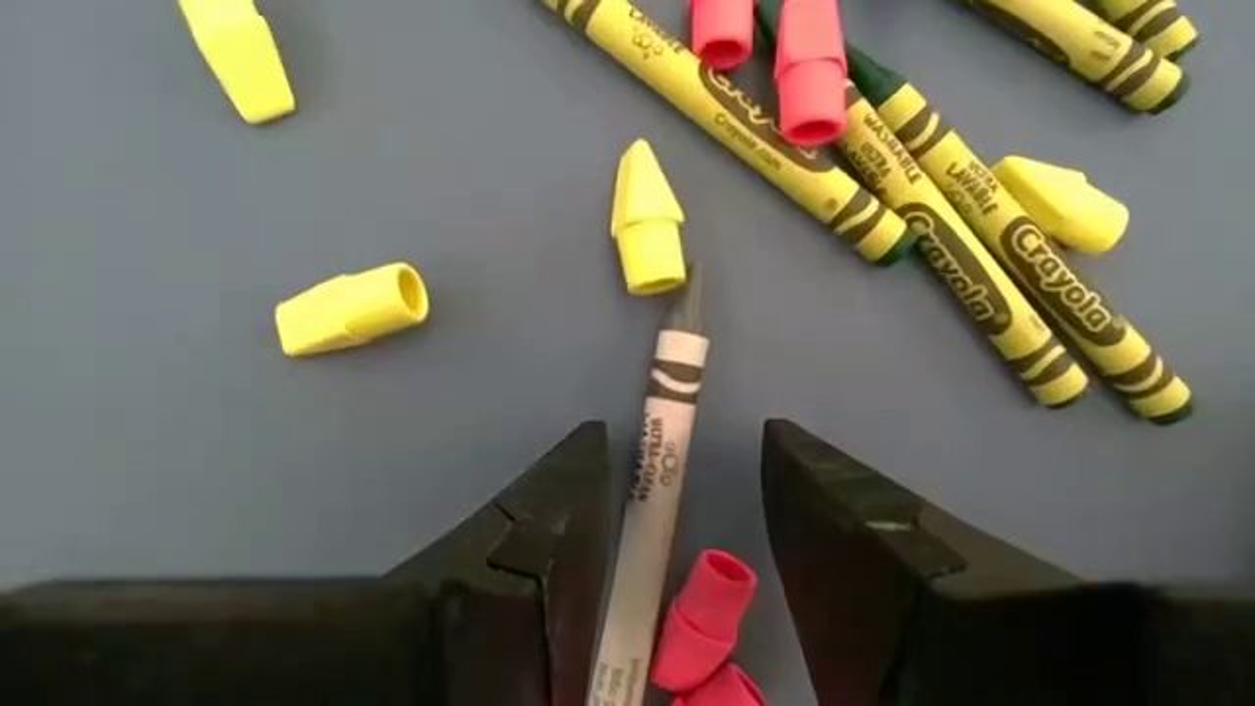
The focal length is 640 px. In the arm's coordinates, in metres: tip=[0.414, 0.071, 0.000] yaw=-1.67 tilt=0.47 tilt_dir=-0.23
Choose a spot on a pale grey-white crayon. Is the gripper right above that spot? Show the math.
Pale grey-white crayon: pixel (663, 424)
Spot straight below the gripper: (690, 462)
Gap right in the image ~ -0.006 m
Gap up in the image ~ 0.006 m
Image right, in the arm's axes = (cos(yaw), sin(yaw)) = (cos(-1.67), sin(-1.67)) = (-0.099, -0.995)
Image up, in the arm's axes = (-sin(yaw), cos(yaw)) = (0.995, -0.099)
Move = gap right * image right + gap up * image up = -0.006 * (-0.099, -0.995) + 0.006 * (0.995, -0.099) = (0.007, 0.005) m
Goal = tip + move = (0.414, 0.071) + (0.007, 0.005) = (0.421, 0.076) m
Length of the move = sqrt(0.007**2 + 0.005**2) = 0.009 m
Lined up (within 0.02 m)? 0.009 < 0.02, so yes
